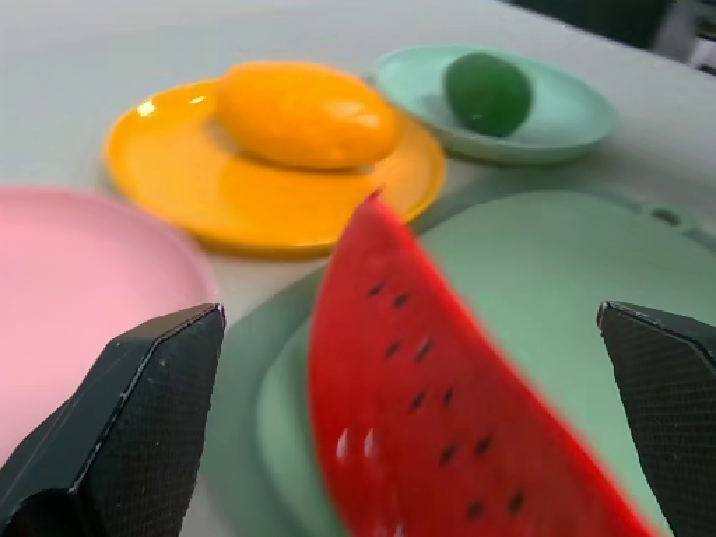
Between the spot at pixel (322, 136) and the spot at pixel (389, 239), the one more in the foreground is the spot at pixel (389, 239).
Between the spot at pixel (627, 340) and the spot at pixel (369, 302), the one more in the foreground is the spot at pixel (627, 340).
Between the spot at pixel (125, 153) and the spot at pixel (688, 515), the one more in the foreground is the spot at pixel (688, 515).
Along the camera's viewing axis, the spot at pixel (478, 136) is 36.5 cm out.
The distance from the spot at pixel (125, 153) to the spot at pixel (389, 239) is 21.6 cm.
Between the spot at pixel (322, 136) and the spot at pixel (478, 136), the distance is 11.2 cm.
